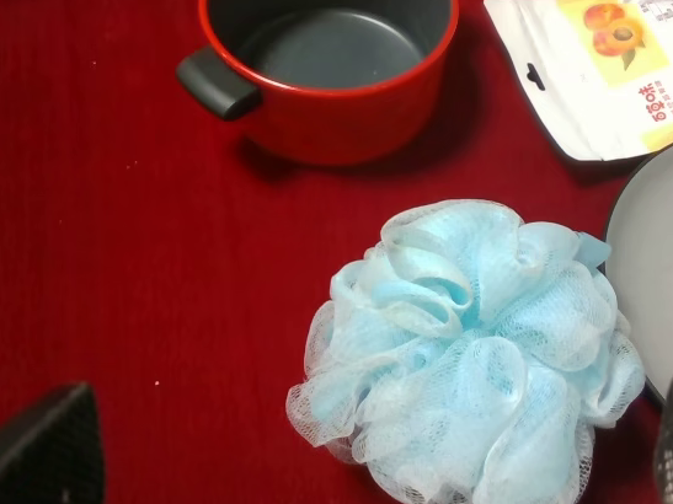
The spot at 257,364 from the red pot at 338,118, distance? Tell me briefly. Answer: Straight line: 5.5 in.
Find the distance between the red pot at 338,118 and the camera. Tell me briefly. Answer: Depth: 16.0 in.
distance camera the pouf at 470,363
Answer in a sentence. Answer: It's 10.9 in away.
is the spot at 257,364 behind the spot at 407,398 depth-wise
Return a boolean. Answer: true
